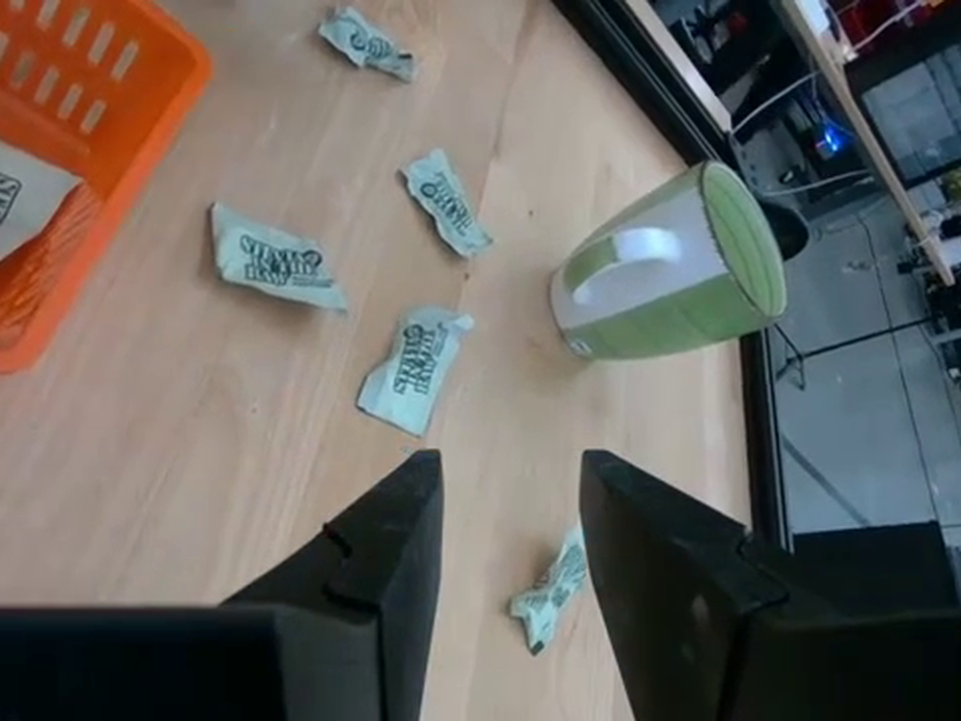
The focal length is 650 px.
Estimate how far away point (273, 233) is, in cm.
25.0
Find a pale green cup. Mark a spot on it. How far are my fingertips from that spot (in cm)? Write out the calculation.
Where the fingertips would meet: pixel (508, 478), depth ≈ 10.9 cm
Pale green cup: pixel (667, 287), depth ≈ 30.7 cm
Ahead = object depth - fingertip depth = 30.7 - 10.9 = 19.8 cm
Right of the fingertips ≈ 9.5 cm
Down from the fingertips ≈ -5.7 cm
Straight-line distance = sqrt(ahead^2 + right^2 + down^2) = sqrt(19.8^2 + 9.5^2 + (-5.7)^2) = 22.7 cm
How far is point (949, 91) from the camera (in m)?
1.96
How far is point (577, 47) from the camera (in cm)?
50.4
